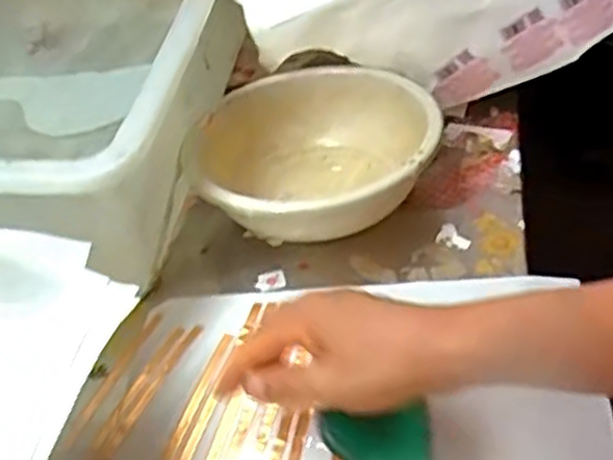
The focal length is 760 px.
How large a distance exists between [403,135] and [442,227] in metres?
0.097

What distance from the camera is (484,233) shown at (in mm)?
557

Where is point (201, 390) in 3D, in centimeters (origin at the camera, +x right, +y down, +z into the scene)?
(-6.5, 10.0, 47.4)

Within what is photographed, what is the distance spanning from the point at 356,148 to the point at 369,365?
0.310m

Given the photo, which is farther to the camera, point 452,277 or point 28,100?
point 28,100

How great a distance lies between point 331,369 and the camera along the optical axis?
370 millimetres

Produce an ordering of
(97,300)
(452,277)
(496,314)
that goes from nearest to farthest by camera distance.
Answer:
(496,314)
(97,300)
(452,277)

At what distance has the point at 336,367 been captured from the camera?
36.8 cm

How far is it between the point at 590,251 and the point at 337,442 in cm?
132.4

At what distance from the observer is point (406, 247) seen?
1.825 ft

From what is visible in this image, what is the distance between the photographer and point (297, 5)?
23.85 inches

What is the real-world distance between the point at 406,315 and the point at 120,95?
1.149 feet

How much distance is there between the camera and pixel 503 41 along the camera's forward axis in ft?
1.966

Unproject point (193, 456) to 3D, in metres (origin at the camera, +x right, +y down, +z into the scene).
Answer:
(-0.067, 0.133, 0.450)

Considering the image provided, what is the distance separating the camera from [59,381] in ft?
1.215

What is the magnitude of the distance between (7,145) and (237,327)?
0.259 metres

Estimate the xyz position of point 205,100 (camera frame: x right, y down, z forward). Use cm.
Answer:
(-8.6, -11.1, 65.5)

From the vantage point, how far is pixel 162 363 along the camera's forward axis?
1.639 ft

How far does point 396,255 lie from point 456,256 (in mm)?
43

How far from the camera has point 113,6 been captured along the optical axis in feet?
2.353

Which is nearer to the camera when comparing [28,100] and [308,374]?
[308,374]

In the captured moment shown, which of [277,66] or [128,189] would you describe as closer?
[128,189]

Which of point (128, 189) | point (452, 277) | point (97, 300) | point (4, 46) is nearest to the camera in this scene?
point (97, 300)
